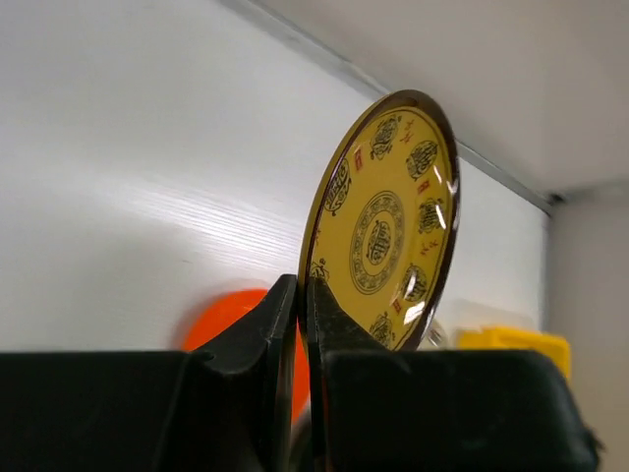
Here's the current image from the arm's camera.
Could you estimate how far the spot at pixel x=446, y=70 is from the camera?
Approximately 49.4 cm.
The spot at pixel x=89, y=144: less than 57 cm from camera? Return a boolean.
true
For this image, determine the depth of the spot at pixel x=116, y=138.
I'd estimate 33.1 cm.
